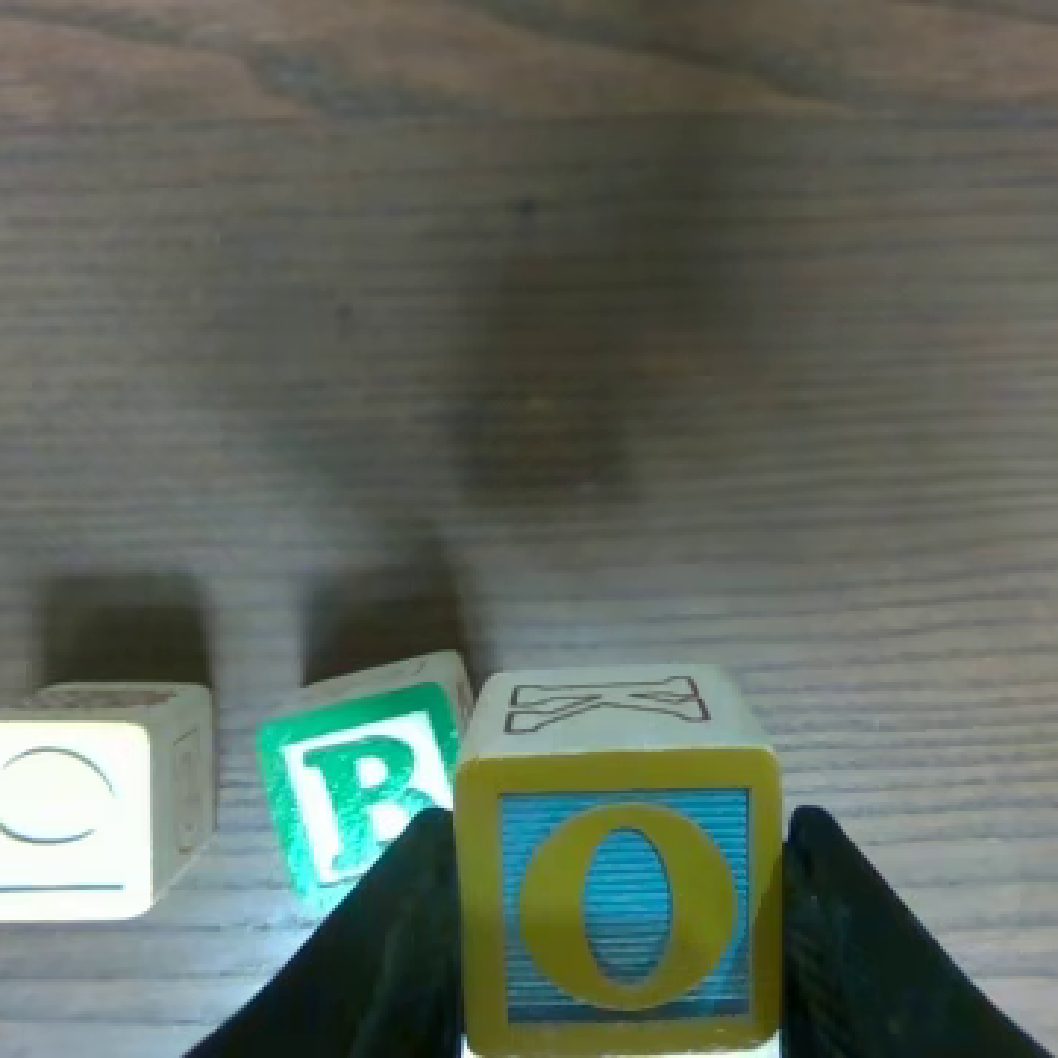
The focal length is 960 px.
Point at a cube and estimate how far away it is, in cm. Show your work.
Pixel: (618, 765)
Edge pixels: (460, 866), (781, 854)
Size in pixels = sqrt((781 - 460)^2 + (866 - 854)^2) = 321 px
Physical size ≈ 2.7 cm
Distance = focal length * physical size / size in pixels = 960 * 2.7 / 321 = 8.1 cm
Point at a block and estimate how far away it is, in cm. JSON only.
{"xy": [77, 768], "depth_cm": 14.1}
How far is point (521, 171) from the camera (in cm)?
17.2
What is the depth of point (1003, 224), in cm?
17.9
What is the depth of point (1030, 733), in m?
0.182
